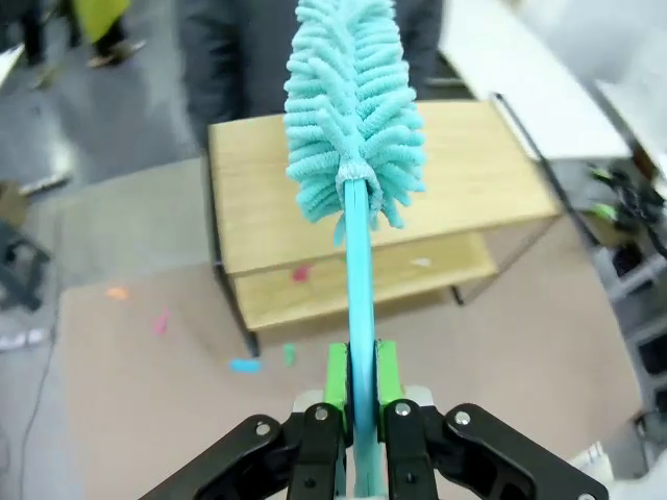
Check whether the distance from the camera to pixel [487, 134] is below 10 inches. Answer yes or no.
no
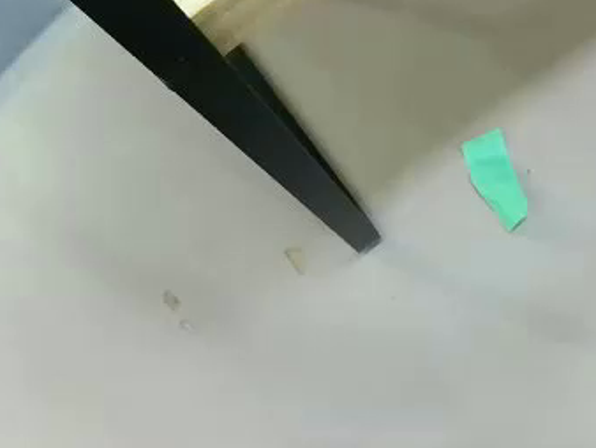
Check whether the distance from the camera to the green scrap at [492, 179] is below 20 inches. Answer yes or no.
yes
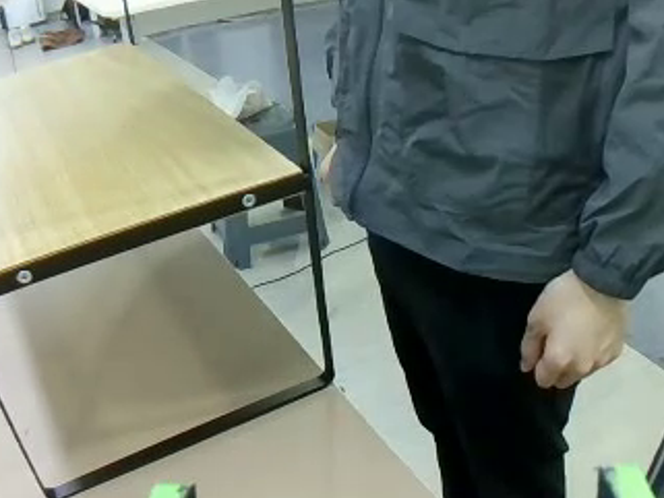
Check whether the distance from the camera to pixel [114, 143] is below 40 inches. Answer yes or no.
yes
